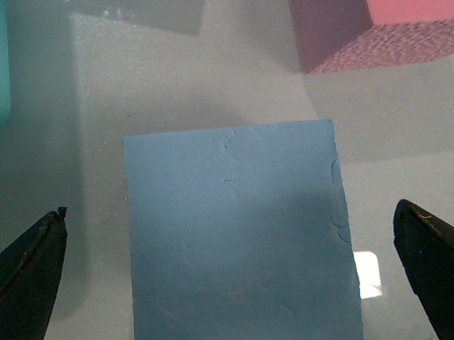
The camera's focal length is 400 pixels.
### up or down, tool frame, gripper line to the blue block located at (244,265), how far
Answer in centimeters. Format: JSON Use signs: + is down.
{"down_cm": 1.8}

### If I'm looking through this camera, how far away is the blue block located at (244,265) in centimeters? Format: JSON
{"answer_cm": 10.7}

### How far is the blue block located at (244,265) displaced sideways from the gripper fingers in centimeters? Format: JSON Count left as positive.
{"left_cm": -0.8}

